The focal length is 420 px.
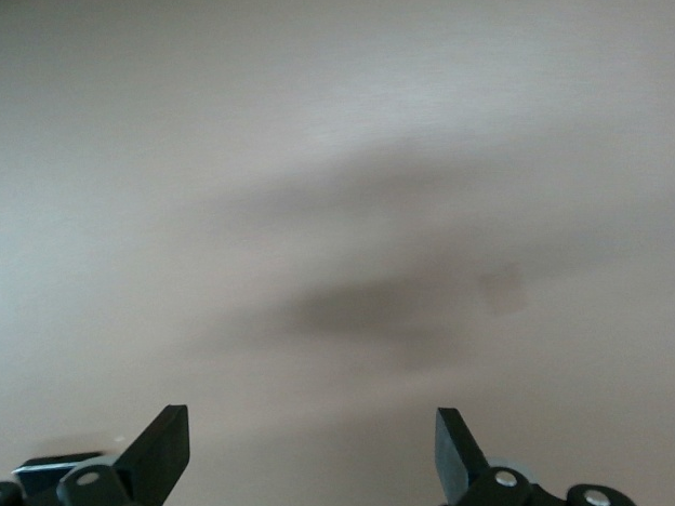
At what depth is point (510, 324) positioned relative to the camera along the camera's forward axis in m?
0.254

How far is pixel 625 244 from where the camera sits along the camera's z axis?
234 millimetres

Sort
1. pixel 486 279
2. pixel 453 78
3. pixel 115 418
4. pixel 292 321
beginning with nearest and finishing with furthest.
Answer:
pixel 453 78
pixel 486 279
pixel 292 321
pixel 115 418

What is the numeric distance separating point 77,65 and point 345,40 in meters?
0.161

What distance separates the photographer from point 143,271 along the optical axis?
27.7cm

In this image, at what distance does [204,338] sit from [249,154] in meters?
0.127

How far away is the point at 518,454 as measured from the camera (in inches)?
10.77

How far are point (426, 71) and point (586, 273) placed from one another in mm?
147

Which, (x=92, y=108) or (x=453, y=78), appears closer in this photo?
(x=453, y=78)

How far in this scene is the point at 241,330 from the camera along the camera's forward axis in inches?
10.93

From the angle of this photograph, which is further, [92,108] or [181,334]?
[181,334]

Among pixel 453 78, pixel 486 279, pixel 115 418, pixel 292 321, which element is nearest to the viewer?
pixel 453 78

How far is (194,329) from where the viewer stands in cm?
28.2

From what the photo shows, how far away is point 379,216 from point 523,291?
0.317 feet

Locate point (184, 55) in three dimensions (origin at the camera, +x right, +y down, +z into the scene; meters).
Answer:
(-0.088, -0.113, 0.241)

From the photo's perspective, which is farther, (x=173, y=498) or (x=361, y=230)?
(x=173, y=498)

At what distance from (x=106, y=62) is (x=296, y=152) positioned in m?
0.125

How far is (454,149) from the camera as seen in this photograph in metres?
0.234

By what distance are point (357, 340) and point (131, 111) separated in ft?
0.647

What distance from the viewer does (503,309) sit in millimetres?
252

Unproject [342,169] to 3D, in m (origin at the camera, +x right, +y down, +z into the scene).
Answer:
(0.003, -0.049, 0.244)

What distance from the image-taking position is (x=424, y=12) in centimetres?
22.0

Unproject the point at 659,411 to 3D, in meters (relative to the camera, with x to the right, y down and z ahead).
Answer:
(0.199, 0.098, 0.255)
